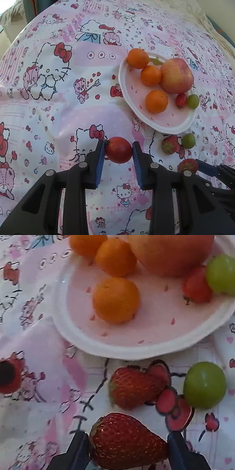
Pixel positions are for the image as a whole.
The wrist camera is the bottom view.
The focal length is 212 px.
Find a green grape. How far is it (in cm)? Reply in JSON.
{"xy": [204, 384], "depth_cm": 13.3}
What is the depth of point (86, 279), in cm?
22.3
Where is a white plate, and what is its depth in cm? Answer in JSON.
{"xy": [136, 349], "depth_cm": 16.3}
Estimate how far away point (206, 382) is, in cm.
13.2
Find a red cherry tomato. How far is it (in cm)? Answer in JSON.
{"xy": [197, 287], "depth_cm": 15.8}
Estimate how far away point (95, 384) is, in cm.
18.8
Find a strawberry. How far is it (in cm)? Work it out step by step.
Position in the image: (128, 441)
Edge pixels: (91, 445), (157, 435)
Size in the image = √((157 - 91)² + (445 - 435)²) = 67 px
Actual size ≈ 3.7 cm
Depth = focal length · actual size / size in the image = 212 · 3.7 / 67 = 11.7 cm
